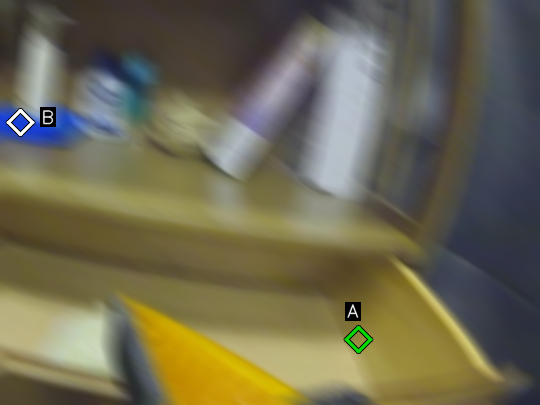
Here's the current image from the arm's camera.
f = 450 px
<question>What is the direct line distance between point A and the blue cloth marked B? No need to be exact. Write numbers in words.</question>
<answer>fifty centimetres</answer>
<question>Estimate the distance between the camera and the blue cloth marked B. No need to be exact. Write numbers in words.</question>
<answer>forty-eight centimetres</answer>
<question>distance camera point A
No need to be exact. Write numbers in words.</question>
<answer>forty-three centimetres</answer>
